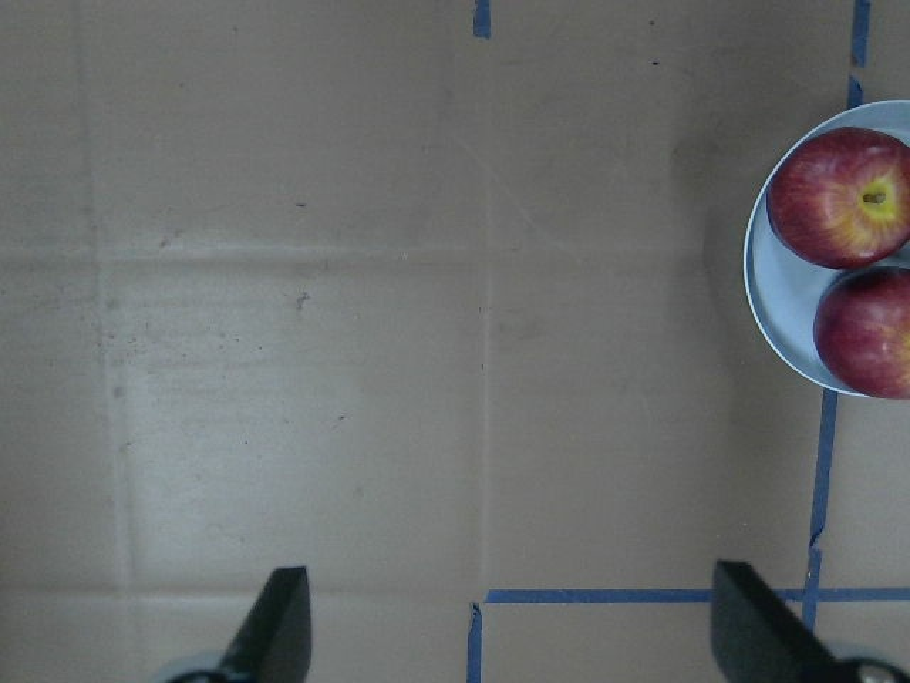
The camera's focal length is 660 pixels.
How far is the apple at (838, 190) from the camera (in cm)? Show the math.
True size ≈ 7.7 cm
Endpoints: (838, 128), (838, 268)
Size in the image = 268 - 128 = 140 px
Depth = focal length · true size / size in the image = 660 · 7.7 / 140 = 36.3 cm
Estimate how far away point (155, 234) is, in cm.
42.5
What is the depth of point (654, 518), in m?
0.457
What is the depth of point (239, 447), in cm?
44.7
